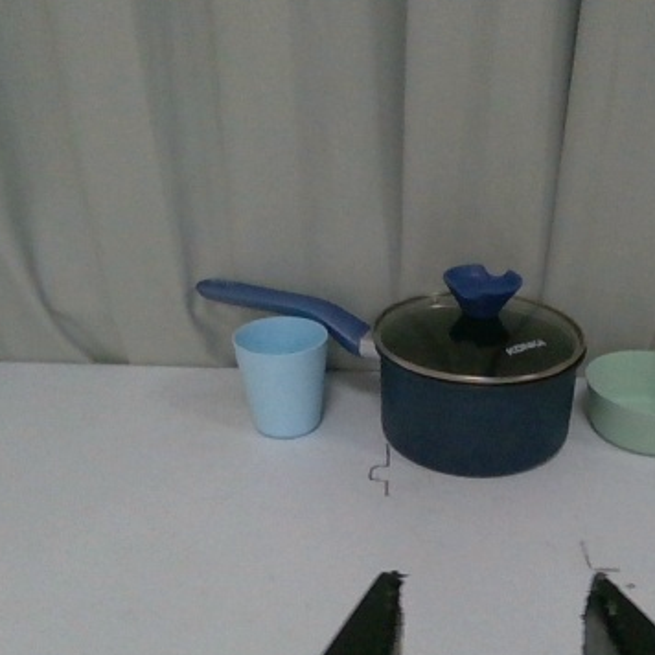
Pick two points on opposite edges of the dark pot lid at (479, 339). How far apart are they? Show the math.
Physical span: about 16.4 cm
Edges: (374, 332), (583, 347)
Apparent span = sqrt((583 - 374)^2 + (347 - 332)^2) = 210 px
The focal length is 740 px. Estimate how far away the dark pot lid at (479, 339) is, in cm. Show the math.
Distance = focal length * physical span / apparent span = 740 * 16.4 / 210 = 57.8 cm
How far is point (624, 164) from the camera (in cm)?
58.5
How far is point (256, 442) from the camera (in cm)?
61.8
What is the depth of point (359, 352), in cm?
63.2
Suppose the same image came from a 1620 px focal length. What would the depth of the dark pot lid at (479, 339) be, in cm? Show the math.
Distance = focal length * physical span / apparent span = 1620 * 16.4 / 210 = 126.5 cm
